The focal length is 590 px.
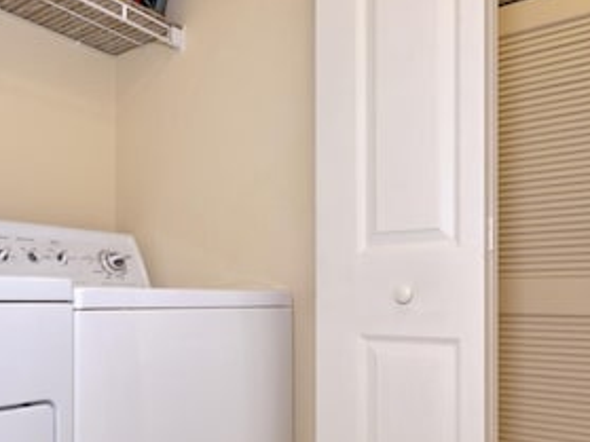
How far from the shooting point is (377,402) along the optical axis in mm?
1277

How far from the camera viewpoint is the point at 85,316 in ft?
3.21

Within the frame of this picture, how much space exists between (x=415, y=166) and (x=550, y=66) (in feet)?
4.75

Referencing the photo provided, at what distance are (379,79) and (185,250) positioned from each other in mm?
737

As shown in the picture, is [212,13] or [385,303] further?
[212,13]

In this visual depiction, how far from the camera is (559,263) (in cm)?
235

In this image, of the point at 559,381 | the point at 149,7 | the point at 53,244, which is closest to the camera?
the point at 53,244

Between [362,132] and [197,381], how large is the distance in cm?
66

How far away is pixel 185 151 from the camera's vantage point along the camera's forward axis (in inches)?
70.4

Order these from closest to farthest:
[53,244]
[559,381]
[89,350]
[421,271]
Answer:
[89,350], [421,271], [53,244], [559,381]

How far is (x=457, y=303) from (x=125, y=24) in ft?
3.95

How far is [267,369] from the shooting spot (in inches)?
56.0

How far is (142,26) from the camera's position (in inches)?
68.3

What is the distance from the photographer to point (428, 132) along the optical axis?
1288 millimetres

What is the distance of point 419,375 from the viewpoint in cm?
123

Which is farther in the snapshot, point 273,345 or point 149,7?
point 149,7

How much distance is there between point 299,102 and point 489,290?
2.31 feet

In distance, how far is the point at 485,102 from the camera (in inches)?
48.7

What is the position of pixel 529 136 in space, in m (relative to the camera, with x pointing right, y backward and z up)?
(0.90, -2.47, 0.31)

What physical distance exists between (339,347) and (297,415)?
29 cm

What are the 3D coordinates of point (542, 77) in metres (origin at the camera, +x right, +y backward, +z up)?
(0.93, -2.49, 0.53)

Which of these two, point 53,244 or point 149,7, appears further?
point 149,7

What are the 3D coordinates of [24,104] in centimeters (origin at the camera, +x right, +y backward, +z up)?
(-79, -171, 33)
